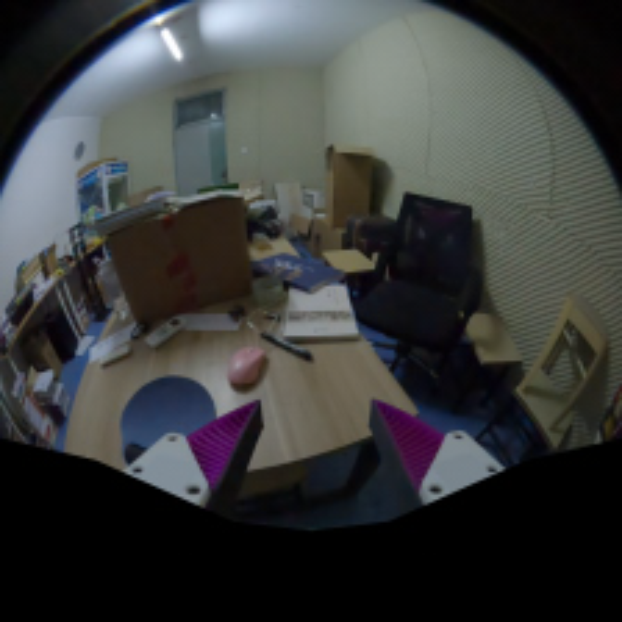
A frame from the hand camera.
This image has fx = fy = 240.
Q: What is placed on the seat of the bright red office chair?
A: The office chair in view is black rather than red.
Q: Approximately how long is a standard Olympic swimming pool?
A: 50 metres
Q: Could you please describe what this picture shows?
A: A two-jawed gripper with purple ridged pads faces a cluttered wooden desk in a room with chairs, boxes and shelves.
Q: If I'm looking through this camera, how far away is the pink mouse at (248, 365) (centimeters)? No need to be exact.
A: 46 cm.
Q: what's the real distance the cardboard box at (181, 256) to the pink mouse at (248, 365)
Answer in centimeters. No need to be exact.
A: 38 cm.
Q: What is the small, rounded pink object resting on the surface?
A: A computer mouse
Q: How far from the camera would you say the cardboard box at (181, 256) is (centimeters)? No need to be exact.
A: 60 cm.
